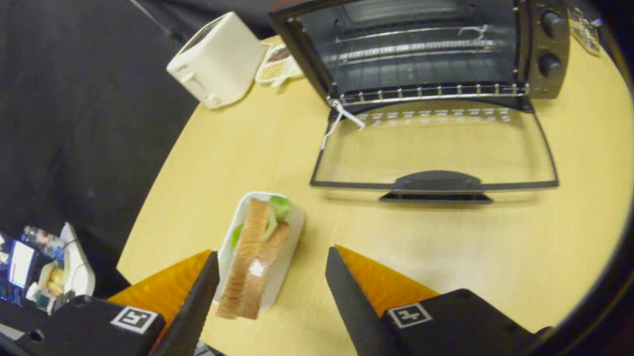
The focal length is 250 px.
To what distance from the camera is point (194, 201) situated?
38.0 cm

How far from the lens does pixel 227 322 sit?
244mm

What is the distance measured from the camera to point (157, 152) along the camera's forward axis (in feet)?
2.487

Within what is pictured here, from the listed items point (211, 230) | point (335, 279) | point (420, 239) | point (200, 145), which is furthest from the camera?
point (200, 145)

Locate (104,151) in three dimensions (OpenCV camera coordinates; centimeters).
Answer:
(-67.9, -9.0, 59.6)

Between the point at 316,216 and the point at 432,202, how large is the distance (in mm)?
130

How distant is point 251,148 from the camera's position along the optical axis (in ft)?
1.283

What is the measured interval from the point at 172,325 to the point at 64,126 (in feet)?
2.772

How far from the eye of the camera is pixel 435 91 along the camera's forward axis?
0.251 m

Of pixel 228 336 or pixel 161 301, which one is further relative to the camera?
pixel 228 336

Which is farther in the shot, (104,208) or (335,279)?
(104,208)

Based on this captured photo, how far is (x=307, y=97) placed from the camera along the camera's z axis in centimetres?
40.9

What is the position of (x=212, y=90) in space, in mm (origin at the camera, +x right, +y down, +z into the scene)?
(-197, -195, 429)

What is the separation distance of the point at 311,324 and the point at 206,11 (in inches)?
35.90

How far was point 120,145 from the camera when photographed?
2.099ft

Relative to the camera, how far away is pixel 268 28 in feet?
2.050

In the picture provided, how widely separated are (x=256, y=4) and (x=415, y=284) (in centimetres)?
79.6

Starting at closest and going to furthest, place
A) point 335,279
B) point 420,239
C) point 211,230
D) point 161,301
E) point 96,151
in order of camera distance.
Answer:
point 161,301, point 335,279, point 420,239, point 211,230, point 96,151

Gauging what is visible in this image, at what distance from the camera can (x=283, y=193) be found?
1.056 feet

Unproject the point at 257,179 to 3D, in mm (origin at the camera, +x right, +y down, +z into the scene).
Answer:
(-84, 3, 352)

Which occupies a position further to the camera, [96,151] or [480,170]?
[96,151]

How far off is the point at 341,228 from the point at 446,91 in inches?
8.41

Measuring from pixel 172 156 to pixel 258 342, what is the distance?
449 mm
